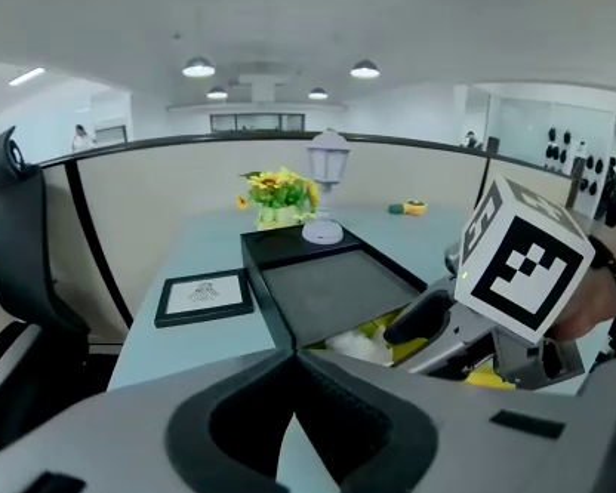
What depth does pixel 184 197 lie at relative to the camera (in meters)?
0.68

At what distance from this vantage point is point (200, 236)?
1.836 ft

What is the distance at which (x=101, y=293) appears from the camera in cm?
74.2

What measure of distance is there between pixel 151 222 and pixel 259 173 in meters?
0.46

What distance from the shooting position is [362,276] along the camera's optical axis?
335mm

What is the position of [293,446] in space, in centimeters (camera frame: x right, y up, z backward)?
(-1.0, -19.9, -18.0)

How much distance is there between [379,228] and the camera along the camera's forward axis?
2.201 feet

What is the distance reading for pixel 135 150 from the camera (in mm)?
555

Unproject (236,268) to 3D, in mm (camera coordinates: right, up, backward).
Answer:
(-144, -45, -434)

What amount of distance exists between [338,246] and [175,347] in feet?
0.98

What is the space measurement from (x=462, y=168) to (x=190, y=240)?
3.960ft

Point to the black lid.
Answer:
(333, 292)

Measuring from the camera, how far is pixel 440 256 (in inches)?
21.13

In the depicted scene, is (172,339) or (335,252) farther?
(335,252)

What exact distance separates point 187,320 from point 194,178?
53.0cm

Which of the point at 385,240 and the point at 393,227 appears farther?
the point at 393,227

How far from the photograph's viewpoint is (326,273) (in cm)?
33.7

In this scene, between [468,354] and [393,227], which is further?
[393,227]
